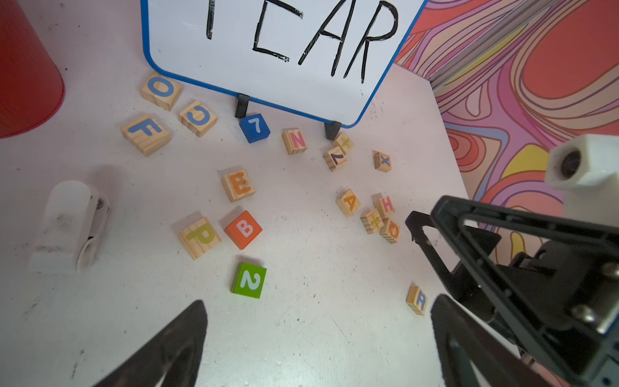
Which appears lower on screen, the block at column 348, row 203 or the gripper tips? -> the gripper tips
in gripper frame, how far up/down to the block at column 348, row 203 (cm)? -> down: 8.0
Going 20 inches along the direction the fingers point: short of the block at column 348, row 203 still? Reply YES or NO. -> NO
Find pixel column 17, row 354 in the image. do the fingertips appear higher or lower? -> higher
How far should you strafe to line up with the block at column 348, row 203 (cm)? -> right: 6.0
